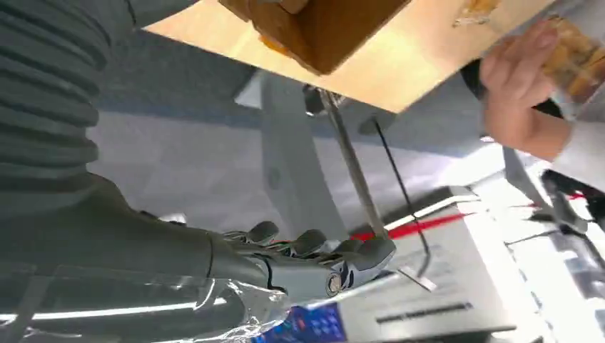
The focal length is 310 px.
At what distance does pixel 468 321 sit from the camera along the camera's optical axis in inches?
189.31

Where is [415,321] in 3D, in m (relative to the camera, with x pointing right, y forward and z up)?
(2.000, 5.453, -2.620)

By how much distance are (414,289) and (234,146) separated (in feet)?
15.715

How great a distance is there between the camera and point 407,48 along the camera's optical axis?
440mm

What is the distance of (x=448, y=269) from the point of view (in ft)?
16.779

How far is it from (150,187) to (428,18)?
2.252 m

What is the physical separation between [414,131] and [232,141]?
1657mm

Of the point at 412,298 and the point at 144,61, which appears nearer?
the point at 144,61

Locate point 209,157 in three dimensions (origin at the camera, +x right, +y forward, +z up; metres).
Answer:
(-0.640, 2.109, 0.110)

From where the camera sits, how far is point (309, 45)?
0.764 ft

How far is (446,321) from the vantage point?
506.7cm

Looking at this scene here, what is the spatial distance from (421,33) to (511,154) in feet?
11.144

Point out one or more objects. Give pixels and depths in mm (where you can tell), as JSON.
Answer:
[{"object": "open cardboard box", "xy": [329, 28], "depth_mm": 218}, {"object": "gold card", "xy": [571, 51]}]

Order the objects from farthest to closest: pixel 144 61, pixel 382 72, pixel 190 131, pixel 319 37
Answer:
pixel 190 131 → pixel 144 61 → pixel 382 72 → pixel 319 37

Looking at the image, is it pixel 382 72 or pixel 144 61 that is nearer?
pixel 382 72

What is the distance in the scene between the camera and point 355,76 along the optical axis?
18.32 inches

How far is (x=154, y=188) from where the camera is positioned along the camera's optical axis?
2271 millimetres

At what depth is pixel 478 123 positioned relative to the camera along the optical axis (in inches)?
121.16
